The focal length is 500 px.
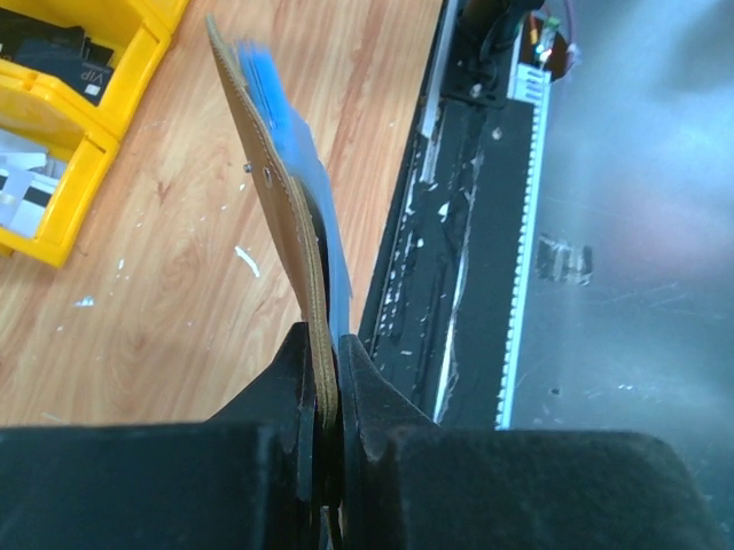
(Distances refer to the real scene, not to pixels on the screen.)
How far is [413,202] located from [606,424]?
26.7 centimetres

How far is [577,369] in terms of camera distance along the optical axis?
0.463 meters

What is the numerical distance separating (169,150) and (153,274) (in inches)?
4.70

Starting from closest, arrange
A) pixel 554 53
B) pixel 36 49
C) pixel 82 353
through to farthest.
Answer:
pixel 82 353 → pixel 36 49 → pixel 554 53

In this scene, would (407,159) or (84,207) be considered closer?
(84,207)

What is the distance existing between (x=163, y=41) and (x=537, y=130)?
15.05 inches

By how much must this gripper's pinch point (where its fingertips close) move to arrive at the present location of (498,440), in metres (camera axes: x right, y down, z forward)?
(0.019, -0.009, -0.114)

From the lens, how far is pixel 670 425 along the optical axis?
1.531 feet

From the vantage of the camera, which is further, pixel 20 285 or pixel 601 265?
pixel 601 265

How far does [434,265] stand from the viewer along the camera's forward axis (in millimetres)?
467

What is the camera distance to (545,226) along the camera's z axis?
50.2 centimetres

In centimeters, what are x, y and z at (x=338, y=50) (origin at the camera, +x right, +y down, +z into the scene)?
(-3.0, -23.3, 51.6)

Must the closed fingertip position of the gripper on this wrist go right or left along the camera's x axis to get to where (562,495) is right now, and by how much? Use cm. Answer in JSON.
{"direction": "right", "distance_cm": 2.3}

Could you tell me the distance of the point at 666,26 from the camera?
2.049 feet

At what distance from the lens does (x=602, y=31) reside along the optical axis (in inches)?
23.67

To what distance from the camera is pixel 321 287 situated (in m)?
0.106

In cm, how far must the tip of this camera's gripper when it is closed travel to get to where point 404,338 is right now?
29.7

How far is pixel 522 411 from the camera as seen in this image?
17.33 inches

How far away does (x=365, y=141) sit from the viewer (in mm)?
490

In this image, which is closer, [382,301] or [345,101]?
[382,301]

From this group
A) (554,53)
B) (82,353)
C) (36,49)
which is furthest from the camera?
(554,53)

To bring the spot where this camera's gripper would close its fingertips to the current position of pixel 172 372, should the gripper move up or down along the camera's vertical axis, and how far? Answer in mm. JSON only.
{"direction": "down", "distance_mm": 59}

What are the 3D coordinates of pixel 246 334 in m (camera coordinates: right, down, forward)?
(-0.102, 0.050, 0.412)

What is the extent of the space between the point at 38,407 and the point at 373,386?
1.233 feet

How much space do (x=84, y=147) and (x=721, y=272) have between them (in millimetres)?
619

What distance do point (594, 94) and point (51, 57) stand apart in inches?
21.93

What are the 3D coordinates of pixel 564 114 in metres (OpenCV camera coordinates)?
(0.214, -0.175, 0.551)
